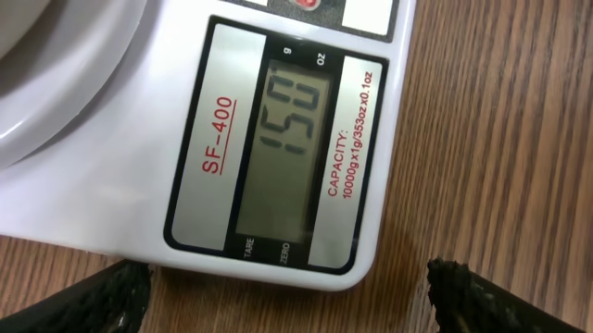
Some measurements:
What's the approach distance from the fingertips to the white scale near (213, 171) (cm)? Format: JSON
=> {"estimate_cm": 0.6}
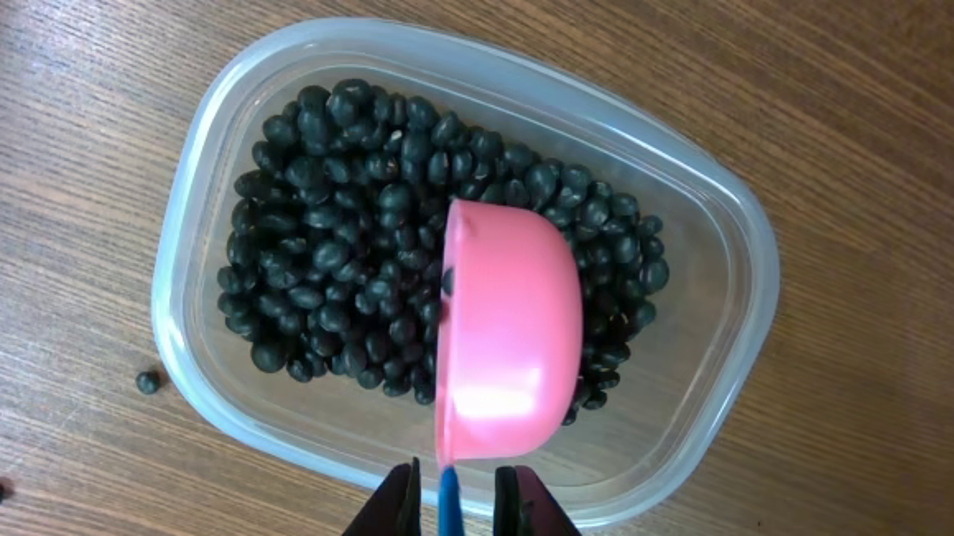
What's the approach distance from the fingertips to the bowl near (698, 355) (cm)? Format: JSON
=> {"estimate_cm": 12.9}
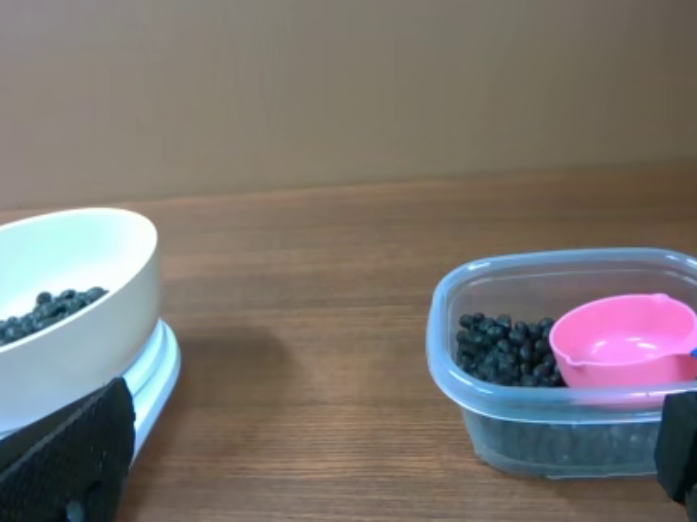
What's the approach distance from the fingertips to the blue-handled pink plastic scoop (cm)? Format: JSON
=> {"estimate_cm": 16.9}
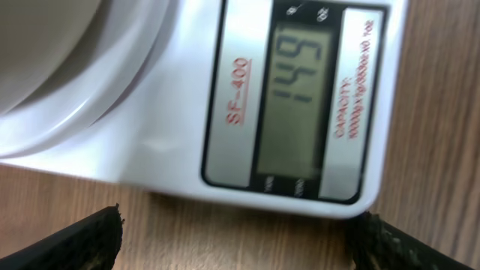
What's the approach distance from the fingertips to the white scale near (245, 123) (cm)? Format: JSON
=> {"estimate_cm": 0.6}
